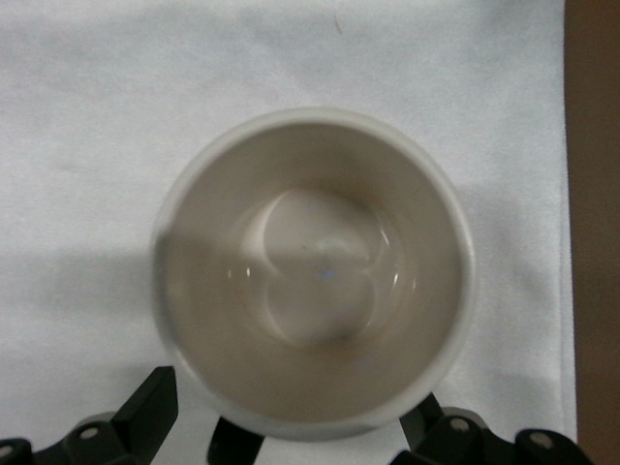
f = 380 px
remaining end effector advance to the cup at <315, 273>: 0.031 meters.
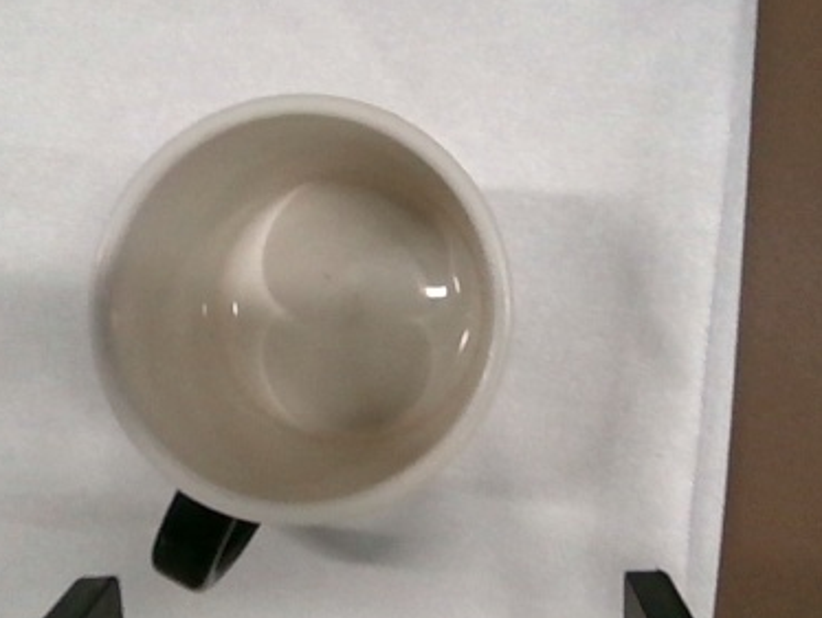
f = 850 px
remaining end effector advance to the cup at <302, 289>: 0.116 meters.
